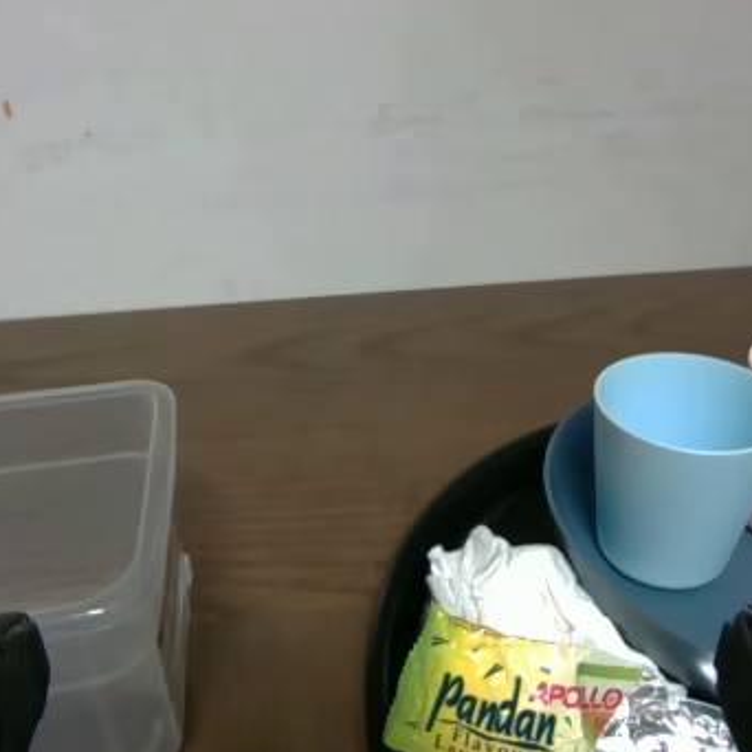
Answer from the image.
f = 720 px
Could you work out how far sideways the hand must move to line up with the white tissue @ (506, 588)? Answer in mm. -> Right by 47 millimeters
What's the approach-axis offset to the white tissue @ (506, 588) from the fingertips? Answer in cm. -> About 14.1 centimeters
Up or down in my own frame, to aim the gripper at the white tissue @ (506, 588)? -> Down
